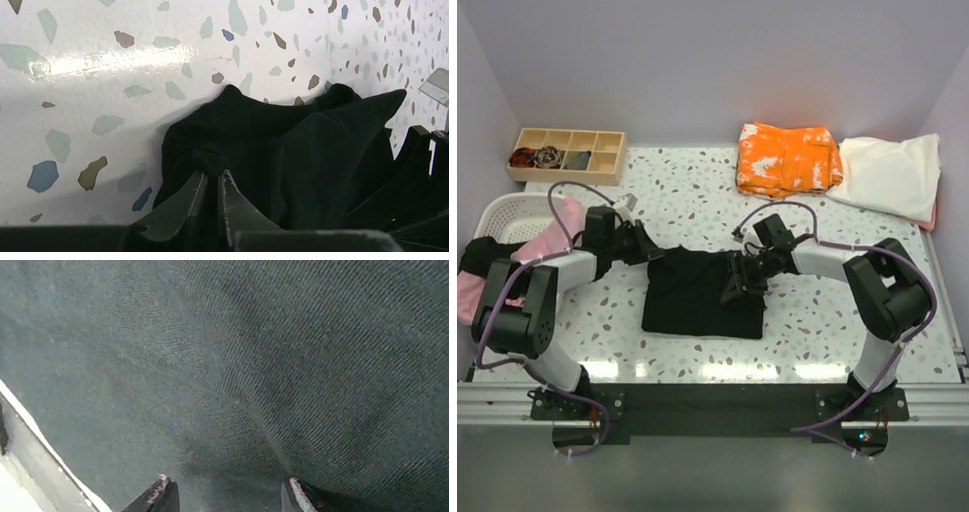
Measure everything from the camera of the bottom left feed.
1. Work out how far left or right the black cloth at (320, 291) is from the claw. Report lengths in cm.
right by 1.8
